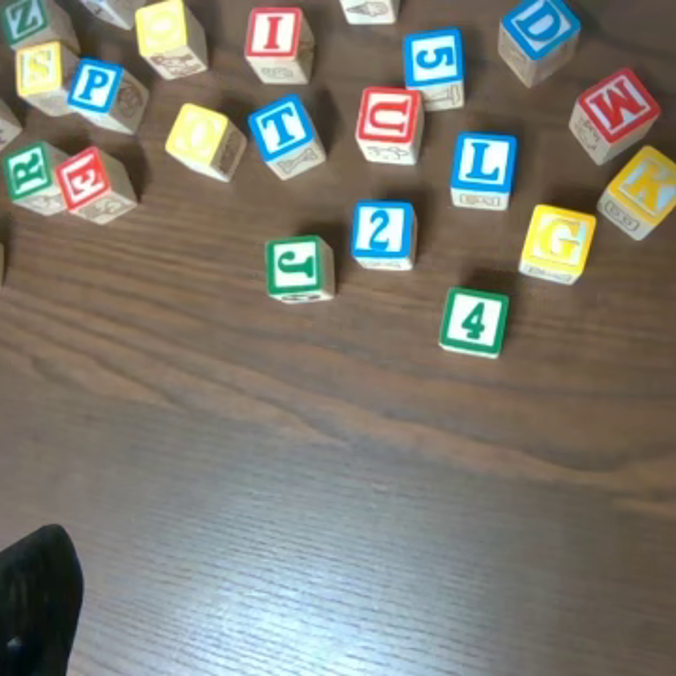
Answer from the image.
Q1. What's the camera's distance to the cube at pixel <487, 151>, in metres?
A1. about 0.310 metres

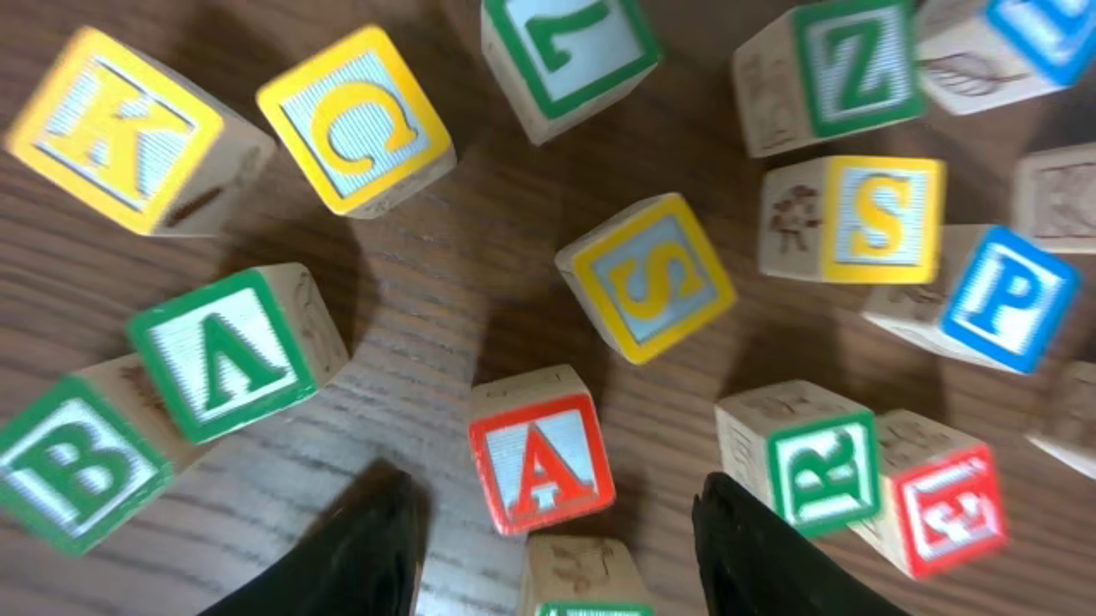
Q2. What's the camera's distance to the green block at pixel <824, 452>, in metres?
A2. about 0.137 metres

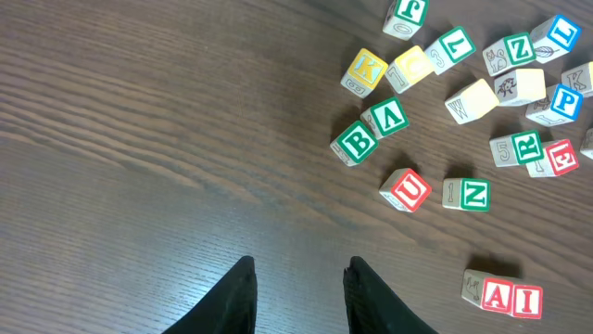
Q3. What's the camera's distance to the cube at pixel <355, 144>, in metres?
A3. about 0.274 metres

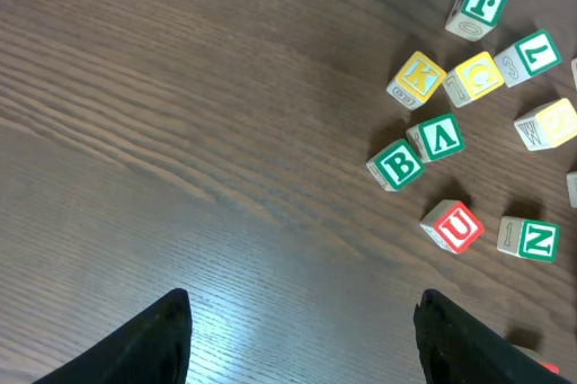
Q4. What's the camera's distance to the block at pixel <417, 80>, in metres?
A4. about 0.280 metres

